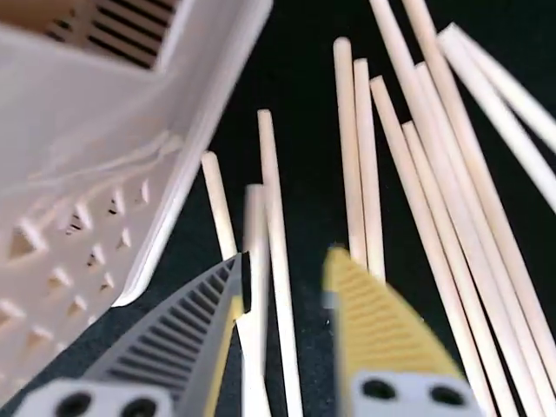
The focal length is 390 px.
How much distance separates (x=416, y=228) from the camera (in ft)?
0.517

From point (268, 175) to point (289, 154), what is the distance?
0.013 m

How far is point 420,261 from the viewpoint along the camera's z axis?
15.8cm

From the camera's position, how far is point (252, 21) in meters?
0.160

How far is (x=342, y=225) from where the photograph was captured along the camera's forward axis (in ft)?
0.538

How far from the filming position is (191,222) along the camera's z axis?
176 mm

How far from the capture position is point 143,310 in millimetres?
187

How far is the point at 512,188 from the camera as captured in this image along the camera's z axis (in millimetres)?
148

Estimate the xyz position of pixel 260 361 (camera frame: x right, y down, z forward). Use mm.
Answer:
(-7, 70, 179)

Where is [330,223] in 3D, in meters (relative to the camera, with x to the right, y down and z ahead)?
(0.023, 0.007, 0.165)

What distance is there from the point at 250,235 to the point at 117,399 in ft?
0.342

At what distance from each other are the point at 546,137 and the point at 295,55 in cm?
9.9

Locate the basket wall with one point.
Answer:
[105,164]

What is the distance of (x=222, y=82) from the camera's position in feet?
0.542

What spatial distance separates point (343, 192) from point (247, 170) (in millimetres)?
42
